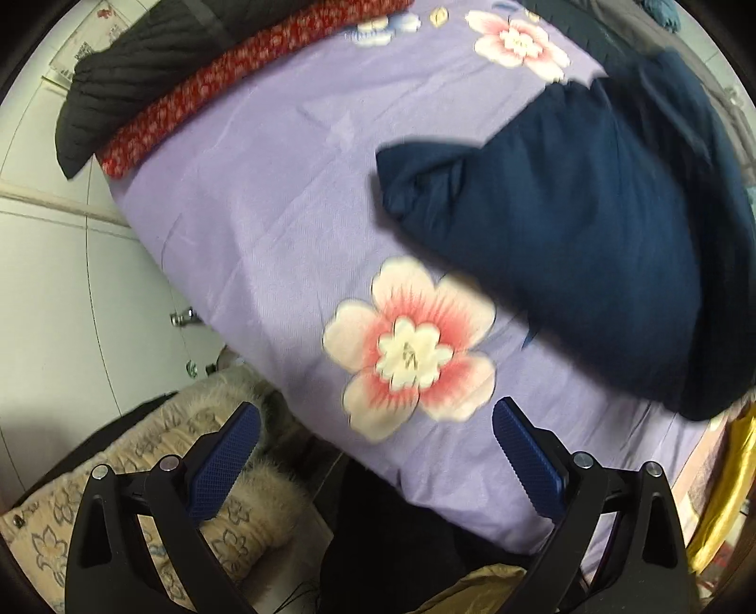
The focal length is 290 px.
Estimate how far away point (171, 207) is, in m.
0.28
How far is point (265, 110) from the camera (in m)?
0.26
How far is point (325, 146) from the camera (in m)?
0.26
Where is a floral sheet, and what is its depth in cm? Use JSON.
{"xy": [253, 208], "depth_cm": 26.5}
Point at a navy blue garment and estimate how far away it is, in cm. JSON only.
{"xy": [602, 214], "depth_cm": 15.8}
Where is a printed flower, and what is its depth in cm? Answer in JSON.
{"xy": [408, 346], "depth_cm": 25.7}
